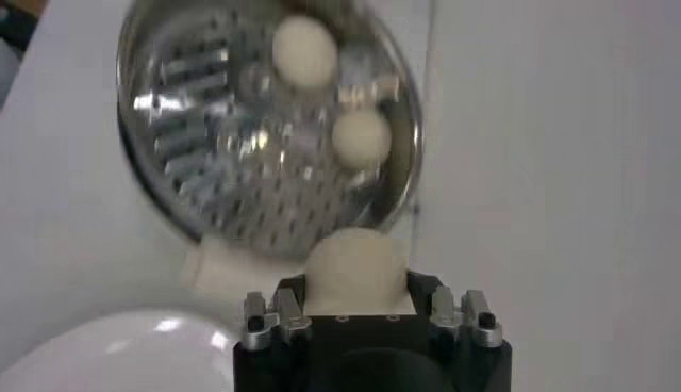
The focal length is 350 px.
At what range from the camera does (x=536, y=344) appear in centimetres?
45.9

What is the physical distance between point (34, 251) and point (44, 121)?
14.6 centimetres

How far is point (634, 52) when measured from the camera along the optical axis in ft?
1.624

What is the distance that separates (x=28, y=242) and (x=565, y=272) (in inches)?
25.48

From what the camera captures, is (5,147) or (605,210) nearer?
(5,147)

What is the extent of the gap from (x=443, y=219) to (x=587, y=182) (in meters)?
0.217

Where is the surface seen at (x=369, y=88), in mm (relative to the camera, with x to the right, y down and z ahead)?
(33, -140, 434)

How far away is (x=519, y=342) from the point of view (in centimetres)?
47.1

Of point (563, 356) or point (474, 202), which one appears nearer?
point (563, 356)

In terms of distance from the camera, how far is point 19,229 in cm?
36.9

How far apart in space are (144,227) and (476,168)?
0.502 meters

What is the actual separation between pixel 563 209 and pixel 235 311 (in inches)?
18.47

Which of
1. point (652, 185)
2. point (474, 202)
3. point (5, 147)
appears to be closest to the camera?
point (5, 147)

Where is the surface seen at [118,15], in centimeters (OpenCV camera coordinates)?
(-29.0, -24.1, 44.8)

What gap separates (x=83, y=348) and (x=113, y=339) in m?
0.027

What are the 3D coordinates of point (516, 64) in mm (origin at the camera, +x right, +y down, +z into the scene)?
(279, -222, 559)

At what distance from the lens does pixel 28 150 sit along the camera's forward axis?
1.256 ft

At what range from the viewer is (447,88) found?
680 mm

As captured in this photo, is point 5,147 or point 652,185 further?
point 652,185

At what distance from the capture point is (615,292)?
0.444m

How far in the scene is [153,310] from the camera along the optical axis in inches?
15.87

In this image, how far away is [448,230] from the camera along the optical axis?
1.940 feet

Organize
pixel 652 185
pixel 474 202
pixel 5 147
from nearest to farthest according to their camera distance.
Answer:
pixel 5 147, pixel 652 185, pixel 474 202
